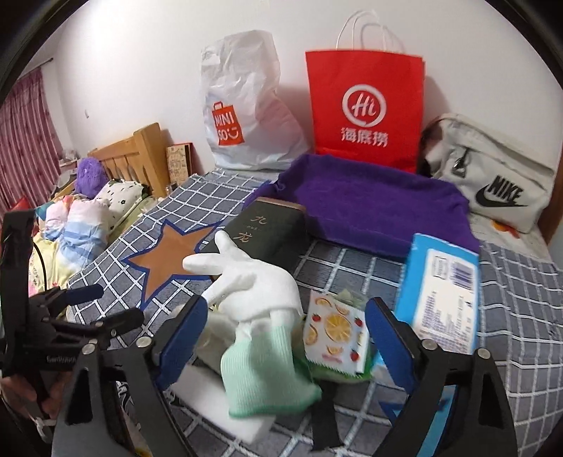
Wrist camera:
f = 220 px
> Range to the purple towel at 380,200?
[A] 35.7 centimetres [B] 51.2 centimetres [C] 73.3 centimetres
[A]
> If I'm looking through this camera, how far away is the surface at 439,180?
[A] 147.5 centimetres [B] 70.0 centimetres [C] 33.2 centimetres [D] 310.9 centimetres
[C]
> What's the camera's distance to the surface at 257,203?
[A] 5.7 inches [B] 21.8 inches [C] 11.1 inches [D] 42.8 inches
[C]
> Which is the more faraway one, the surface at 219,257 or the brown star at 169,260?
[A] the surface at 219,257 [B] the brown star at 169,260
[B]
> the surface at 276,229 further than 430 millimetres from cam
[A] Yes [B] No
[B]
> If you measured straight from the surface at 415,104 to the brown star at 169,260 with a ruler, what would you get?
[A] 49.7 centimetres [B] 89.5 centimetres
[A]
